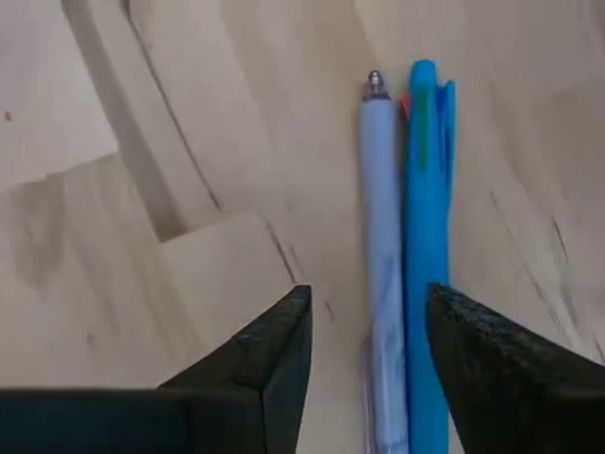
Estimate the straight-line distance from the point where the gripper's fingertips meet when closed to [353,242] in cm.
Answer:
3.1

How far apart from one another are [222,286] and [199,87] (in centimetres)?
6.4

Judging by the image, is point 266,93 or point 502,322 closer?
point 502,322

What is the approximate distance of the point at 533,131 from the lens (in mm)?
144

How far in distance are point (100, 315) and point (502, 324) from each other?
114mm

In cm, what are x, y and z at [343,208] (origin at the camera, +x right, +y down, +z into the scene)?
(1.4, -0.6, 13.6)

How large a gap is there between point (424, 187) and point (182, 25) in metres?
0.09

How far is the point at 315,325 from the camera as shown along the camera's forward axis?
5.30 inches

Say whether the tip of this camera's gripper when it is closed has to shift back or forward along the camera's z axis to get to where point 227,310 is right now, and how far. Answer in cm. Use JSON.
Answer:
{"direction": "forward", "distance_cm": 2.4}

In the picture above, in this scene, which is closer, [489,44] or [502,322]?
[502,322]

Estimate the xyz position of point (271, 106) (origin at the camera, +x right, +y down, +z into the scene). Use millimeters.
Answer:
(-10, -40, 135)

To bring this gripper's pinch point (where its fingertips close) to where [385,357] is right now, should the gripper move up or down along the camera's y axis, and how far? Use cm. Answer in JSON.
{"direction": "down", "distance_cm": 2.3}

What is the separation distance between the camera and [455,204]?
0.14 meters

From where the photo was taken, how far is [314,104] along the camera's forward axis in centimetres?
13.6

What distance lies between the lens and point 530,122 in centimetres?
14.4

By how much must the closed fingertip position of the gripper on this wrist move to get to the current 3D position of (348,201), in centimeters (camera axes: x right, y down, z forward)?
(-0.2, -2.8, 2.8)

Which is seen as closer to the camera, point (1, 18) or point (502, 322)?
point (502, 322)

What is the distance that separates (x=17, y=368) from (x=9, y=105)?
7.9 cm

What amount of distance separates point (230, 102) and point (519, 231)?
0.11 metres

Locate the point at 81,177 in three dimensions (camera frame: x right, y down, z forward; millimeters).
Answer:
(-68, -15, 129)

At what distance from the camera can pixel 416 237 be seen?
0.421ft

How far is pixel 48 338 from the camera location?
12.7 centimetres

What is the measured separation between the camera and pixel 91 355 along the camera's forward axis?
12.8cm

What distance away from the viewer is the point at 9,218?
12.7 centimetres

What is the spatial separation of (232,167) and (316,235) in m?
0.04
